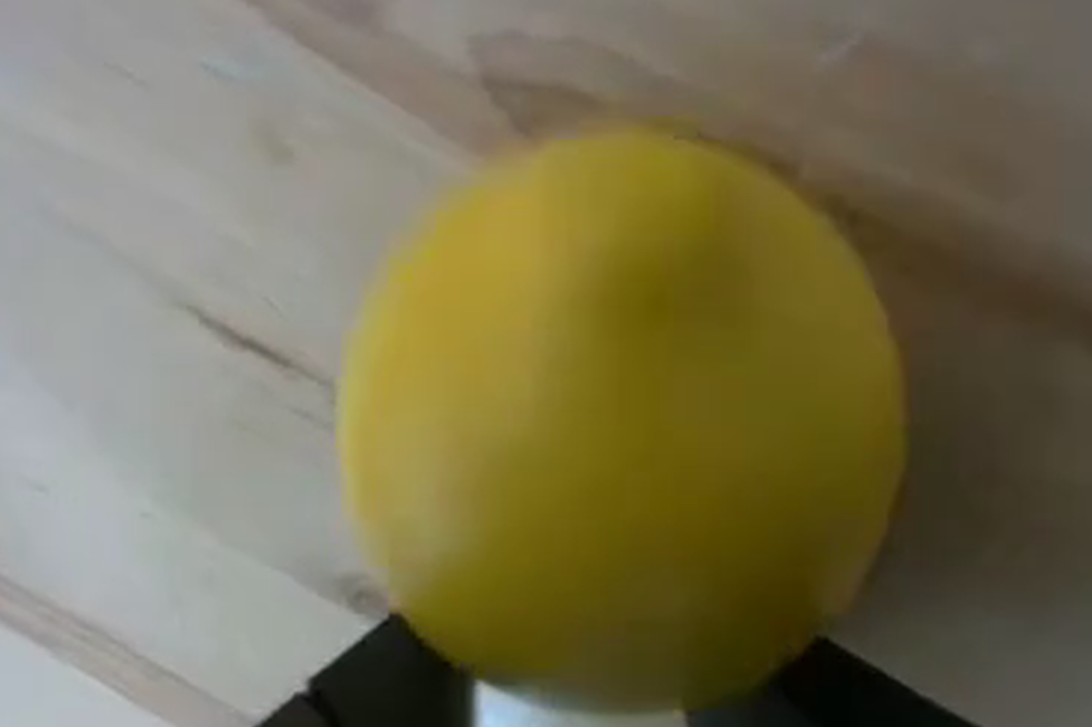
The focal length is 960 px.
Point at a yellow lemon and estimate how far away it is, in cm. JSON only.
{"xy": [624, 416], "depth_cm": 7.1}
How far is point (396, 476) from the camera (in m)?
0.079
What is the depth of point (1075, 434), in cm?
8.7
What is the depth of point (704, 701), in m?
0.081
